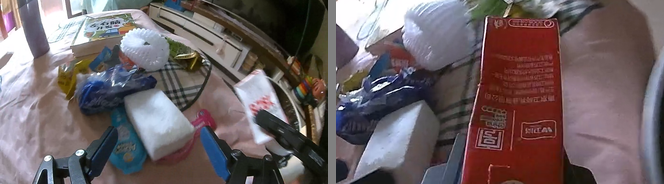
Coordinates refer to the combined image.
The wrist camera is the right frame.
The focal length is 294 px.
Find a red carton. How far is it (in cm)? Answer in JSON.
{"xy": [516, 116], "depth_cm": 9.6}
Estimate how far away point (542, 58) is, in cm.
11.3
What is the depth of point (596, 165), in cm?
14.3
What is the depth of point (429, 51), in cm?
25.8
